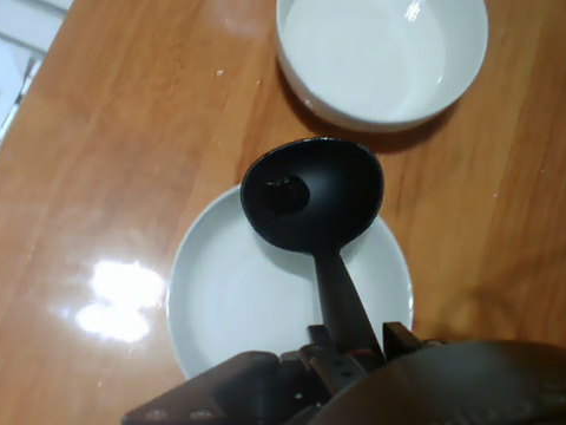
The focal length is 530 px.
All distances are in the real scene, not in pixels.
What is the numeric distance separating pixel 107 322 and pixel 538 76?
1.576 feet

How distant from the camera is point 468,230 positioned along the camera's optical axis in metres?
0.511

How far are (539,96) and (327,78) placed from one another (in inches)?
8.80

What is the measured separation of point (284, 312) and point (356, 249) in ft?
0.266

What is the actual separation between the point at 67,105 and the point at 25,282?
0.159 metres

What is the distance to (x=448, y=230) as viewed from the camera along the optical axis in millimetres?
508

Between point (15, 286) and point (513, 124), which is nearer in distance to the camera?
point (15, 286)

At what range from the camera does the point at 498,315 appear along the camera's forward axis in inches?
19.65

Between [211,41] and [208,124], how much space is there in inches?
3.25

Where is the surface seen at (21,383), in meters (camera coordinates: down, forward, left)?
(0.136, 0.421, 0.209)

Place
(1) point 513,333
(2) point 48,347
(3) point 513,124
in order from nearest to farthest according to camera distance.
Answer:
1. (2) point 48,347
2. (1) point 513,333
3. (3) point 513,124

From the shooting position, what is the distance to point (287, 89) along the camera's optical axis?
509mm

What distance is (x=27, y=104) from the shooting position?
46.6 cm

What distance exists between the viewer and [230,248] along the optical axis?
17.60 inches

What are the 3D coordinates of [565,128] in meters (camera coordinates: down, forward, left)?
(-0.085, 0.549, -0.283)

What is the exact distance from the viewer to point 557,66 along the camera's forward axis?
56.1 centimetres

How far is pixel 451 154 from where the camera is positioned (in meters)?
0.524

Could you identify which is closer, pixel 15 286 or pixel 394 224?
pixel 15 286

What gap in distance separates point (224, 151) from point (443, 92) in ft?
0.662

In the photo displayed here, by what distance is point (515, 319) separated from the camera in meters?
0.501

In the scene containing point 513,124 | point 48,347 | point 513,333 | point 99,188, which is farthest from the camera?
point 513,124

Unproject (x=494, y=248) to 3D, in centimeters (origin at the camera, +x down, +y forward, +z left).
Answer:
(3.4, 51.2, -19.9)
